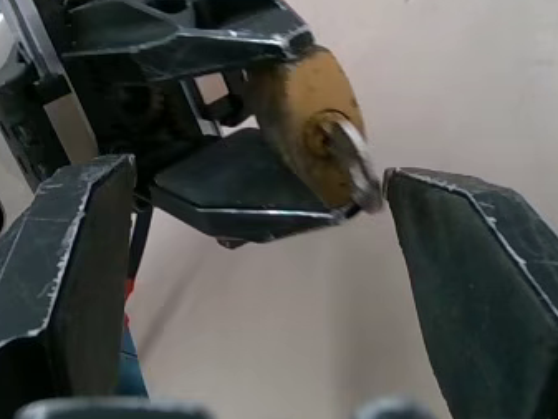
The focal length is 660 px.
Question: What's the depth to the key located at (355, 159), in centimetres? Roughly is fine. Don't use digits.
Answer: ten centimetres

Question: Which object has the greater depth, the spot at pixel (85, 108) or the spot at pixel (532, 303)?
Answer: the spot at pixel (85, 108)

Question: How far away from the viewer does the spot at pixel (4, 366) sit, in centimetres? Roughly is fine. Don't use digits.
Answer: six centimetres

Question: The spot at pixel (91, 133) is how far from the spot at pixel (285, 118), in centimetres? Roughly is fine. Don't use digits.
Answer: six centimetres

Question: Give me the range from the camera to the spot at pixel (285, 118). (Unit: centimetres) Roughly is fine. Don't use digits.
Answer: ten centimetres

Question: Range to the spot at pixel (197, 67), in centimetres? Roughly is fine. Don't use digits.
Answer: eleven centimetres

